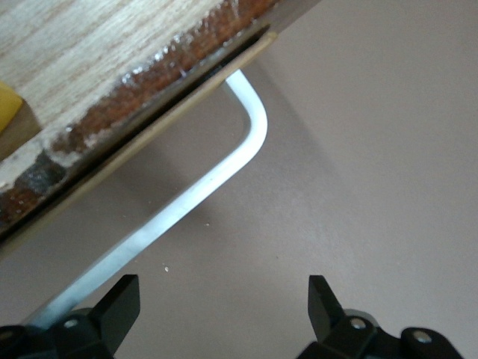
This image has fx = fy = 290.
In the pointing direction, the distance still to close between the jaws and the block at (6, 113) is 28 mm.
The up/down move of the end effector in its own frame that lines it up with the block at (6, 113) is 104 mm up.
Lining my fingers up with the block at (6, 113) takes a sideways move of 140 mm to the left.
